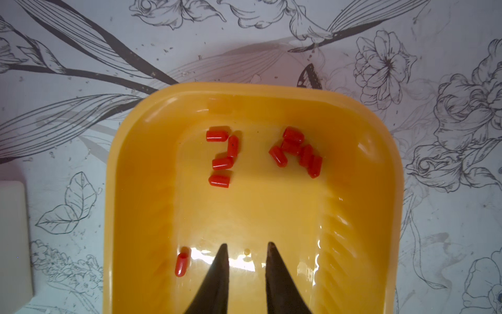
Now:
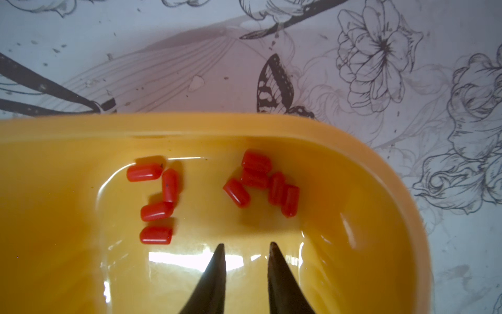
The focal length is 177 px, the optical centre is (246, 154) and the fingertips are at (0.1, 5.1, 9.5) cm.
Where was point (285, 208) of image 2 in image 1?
[311, 171]
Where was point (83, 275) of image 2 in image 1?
[167, 204]
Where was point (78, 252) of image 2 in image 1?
[166, 187]
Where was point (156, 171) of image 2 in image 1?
[225, 135]
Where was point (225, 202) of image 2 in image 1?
[269, 162]
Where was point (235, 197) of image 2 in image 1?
[277, 159]
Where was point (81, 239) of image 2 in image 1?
[169, 178]
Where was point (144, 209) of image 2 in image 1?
[214, 161]
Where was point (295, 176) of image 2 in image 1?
[320, 149]
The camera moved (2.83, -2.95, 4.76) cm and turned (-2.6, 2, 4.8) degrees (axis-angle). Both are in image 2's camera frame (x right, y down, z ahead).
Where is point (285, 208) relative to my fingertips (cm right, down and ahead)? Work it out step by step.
Same point in image 1: (311, 171)
Lens distortion: small
Without the rotation = (311, 171) rotated by (2.6, -2, -4.8) degrees = (305, 158)
Disparity in y = 158 - 208 = -50 px
Pixels from centre = 158 - 154 = 4 px
Depth = (focal length · move down - pixels from centre · move ahead) / disparity = (177 · (-2.95) - 4 · 4.76) / (-50) = (-522.15 - 19.04) / (-50) = -541.19 / (-50) = 10.8 cm
Right of the camera ≈ 2.4 cm
Down from the camera ≈ 3.1 cm
Offset = (right, down, depth) - fingertips = (2.4, 3.1, 10.8) - (0.1, 5.1, 9.5) = (2.3, -2.0, 1.3) cm
If I closed now, would that point be between the fingertips? no
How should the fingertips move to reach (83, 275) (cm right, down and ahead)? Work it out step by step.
Same point in image 1: (167, 204)
Lens distortion: small
Without the rotation = (167, 204) rotated by (2.6, -2, -4.8) degrees = (165, 203)
Disparity in x = 165 - 83 = 82 px
Pixels from centre = 165 - 246 = -81 px
Depth = (focal length · move right - pixels from centre · move ahead) / disparity = (177 · 2.83 - (-81) · 4.76) / 82 = (500.91 - (-385.56)) / 82 = 886.47 / 82 = 10.8 cm
Right of the camera ≈ -10.0 cm
Down from the camera ≈ 6.9 cm
Offset = (right, down, depth) - fingertips = (-10.0, 6.9, 10.8) - (0.1, 5.1, 9.5) = (-10.1, 1.8, 1.3) cm
If I closed now, would that point be between the fingertips? no
